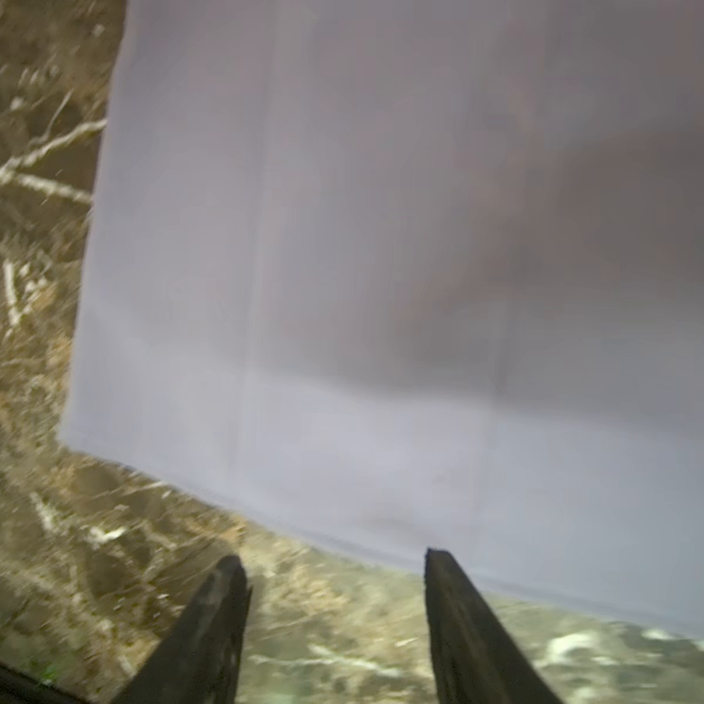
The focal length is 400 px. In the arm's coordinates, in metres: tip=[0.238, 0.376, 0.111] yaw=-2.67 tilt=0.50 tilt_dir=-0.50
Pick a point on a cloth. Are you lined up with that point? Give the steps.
Cloth: pixel (492, 301)
Where the gripper would land: (397, 453)
Gap right in the picture ≈ 0.040 m
Gap up in the picture ≈ 0.067 m
Picture right, in the arm's axes = (cos(yaw), sin(yaw)) = (cos(-2.67), sin(-2.67)) = (-0.891, -0.454)
Picture up, in the arm's axes = (-sin(yaw), cos(yaw)) = (0.454, -0.891)
Move = gap right × picture right + gap up × picture up = 0.040 × (-0.891, -0.454) + 0.067 × (0.454, -0.891) = (-0.005, -0.078) m
Target = tip + move = (0.238, 0.376) + (-0.005, -0.078) = (0.233, 0.298) m
Length of the move = √((-0.005)² + (-0.078)²) = 0.078 m
Lined up (within 0.02 m)? 0.078 ≥ 0.02, so no
